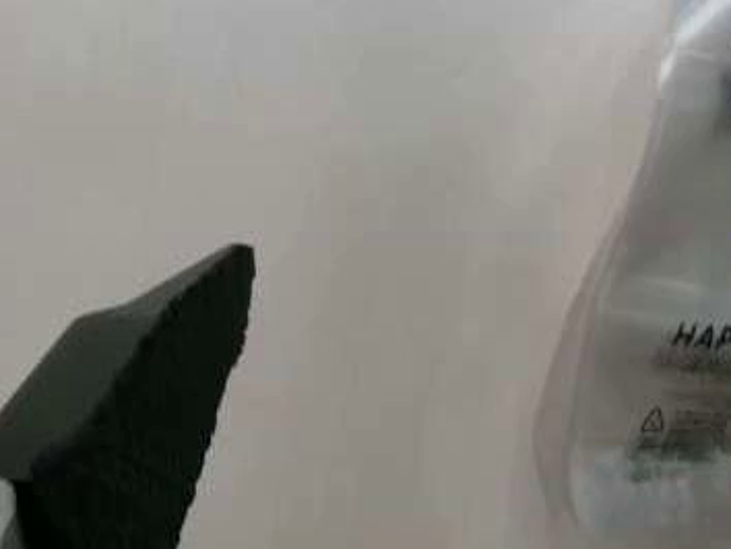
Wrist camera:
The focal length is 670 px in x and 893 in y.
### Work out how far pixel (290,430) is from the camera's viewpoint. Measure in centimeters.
55.8

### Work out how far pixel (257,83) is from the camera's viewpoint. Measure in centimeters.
46.0

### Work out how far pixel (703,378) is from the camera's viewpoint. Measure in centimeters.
44.1

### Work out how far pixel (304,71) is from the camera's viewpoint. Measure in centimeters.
45.3

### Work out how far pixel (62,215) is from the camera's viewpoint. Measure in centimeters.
51.5

